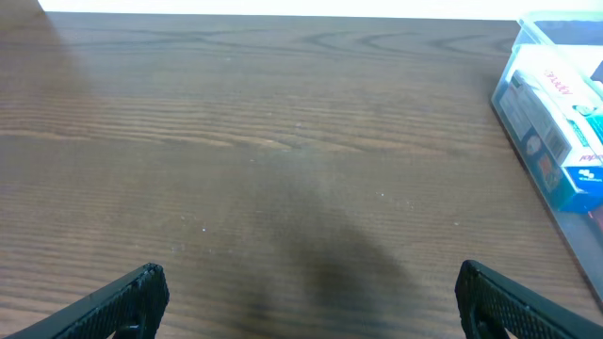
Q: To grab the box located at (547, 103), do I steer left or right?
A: right
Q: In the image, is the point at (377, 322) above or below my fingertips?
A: below
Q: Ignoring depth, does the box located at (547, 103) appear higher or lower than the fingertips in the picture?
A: higher
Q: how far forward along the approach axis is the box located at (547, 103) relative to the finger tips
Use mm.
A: 202
